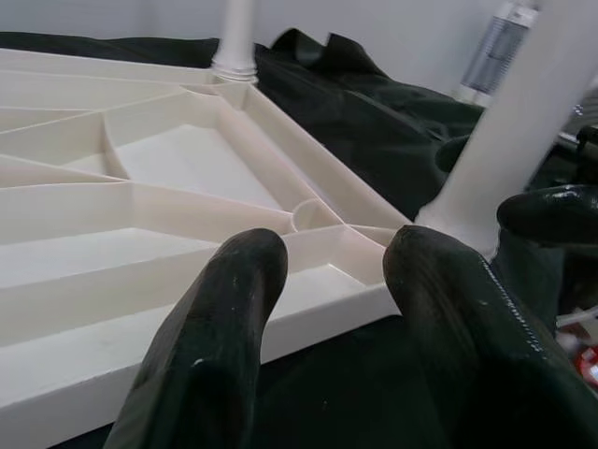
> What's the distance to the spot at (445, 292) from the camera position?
Depth: 0.068 m.
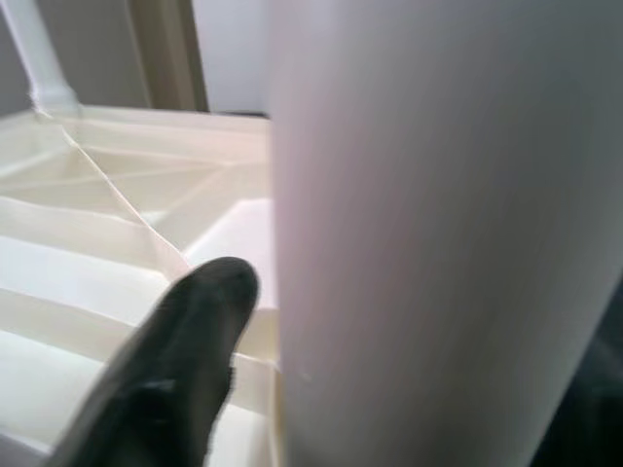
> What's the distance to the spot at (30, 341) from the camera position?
Depth: 0.175 m.
